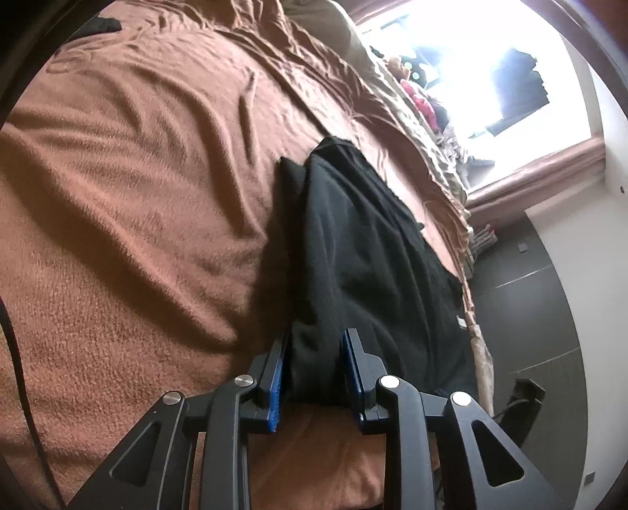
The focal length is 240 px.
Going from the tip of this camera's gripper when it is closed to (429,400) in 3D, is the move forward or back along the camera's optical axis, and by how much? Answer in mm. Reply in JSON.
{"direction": "back", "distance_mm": 63}

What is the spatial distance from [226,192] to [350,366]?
14.5 cm

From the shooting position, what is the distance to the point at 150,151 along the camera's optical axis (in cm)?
12.7

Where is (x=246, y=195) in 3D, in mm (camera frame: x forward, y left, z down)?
(181, 54, -59)

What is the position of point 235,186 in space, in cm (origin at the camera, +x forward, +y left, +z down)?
(16.8, 5.9, -6.3)

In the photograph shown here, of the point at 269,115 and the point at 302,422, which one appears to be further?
the point at 269,115

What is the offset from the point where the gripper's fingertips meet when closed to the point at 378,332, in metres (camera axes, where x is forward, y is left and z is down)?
(0.062, -0.053, 0.017)

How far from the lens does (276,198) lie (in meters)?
0.207

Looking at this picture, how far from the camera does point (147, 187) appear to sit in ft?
0.395

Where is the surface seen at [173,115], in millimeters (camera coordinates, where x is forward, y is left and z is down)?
(146, 118, -130)

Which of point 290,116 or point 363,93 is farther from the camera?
point 363,93

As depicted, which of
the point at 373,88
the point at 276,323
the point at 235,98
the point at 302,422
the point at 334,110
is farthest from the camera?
the point at 373,88

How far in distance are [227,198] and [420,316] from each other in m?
0.226

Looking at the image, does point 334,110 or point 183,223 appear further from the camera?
point 334,110

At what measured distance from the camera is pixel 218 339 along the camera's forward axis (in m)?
0.125

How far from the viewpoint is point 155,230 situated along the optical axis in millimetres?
117

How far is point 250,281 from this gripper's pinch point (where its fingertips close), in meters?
0.056

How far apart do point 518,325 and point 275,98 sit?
1919mm

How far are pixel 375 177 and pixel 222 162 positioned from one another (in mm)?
243

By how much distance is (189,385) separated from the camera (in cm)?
10.4

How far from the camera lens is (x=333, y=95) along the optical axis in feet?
1.774

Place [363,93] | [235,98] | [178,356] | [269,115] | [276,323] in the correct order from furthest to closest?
[363,93] > [269,115] > [235,98] > [276,323] > [178,356]

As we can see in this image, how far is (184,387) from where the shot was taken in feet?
0.332

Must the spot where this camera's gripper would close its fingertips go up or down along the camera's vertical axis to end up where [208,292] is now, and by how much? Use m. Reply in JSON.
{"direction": "up", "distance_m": 0.022}

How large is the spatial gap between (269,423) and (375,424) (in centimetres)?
3.3

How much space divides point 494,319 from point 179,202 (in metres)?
1.974

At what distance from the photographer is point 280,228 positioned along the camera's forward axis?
0.197m
